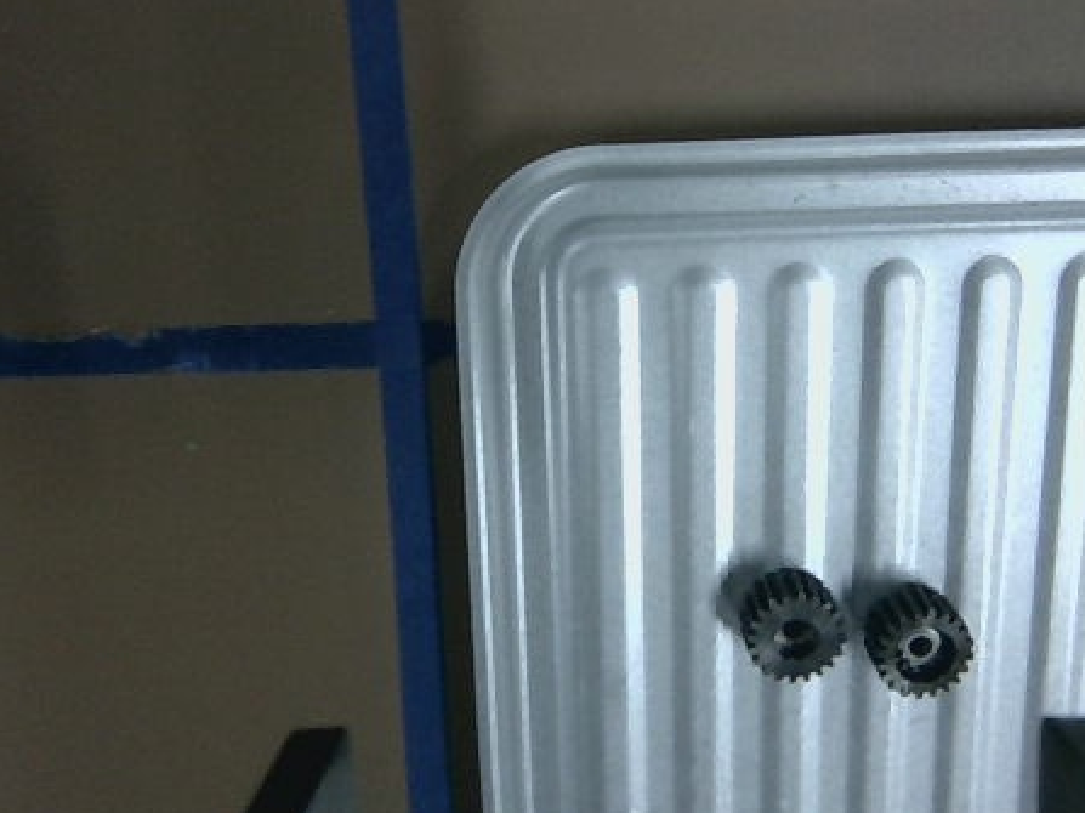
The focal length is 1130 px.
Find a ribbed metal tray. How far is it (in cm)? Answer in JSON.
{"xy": [1027, 372], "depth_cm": 24.6}
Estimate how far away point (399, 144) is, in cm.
23.1
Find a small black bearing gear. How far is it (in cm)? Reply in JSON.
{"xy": [790, 615], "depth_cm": 24.5}
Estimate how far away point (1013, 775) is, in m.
0.269
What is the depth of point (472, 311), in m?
0.229
